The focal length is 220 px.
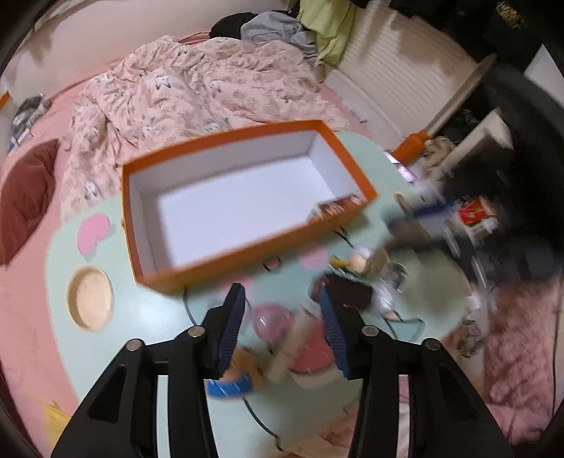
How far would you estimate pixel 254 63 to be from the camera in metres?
0.699

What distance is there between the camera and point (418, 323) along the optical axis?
0.766ft

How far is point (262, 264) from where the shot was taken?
228 mm

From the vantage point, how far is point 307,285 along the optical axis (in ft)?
0.750

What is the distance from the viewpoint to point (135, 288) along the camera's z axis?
0.612 ft

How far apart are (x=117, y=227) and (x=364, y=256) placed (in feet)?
0.946

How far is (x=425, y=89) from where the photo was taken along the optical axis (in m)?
0.509

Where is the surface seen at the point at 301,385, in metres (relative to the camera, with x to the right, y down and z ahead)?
(0.021, 0.155, 0.182)

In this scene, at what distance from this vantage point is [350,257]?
0.231 metres

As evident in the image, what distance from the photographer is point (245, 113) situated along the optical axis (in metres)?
0.611

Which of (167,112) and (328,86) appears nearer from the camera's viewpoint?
(167,112)

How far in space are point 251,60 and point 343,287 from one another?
96.8 cm

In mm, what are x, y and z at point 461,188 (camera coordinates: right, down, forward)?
(132, -34, 115)

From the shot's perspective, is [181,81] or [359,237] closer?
[359,237]

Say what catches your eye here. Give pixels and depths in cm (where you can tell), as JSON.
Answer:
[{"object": "pink floral quilt", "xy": [197, 91]}, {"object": "orange box", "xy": [247, 242]}, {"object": "pink heart dish", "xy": [270, 319], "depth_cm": 19.4}, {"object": "mint table", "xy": [141, 317], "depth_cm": 17.7}, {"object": "white tube", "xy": [293, 345], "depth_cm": 18.6}, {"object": "small perfume bottle", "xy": [338, 207]}]

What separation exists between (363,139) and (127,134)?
64.8cm

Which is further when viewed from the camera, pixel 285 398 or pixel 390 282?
pixel 390 282

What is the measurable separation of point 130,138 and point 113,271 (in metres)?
0.524
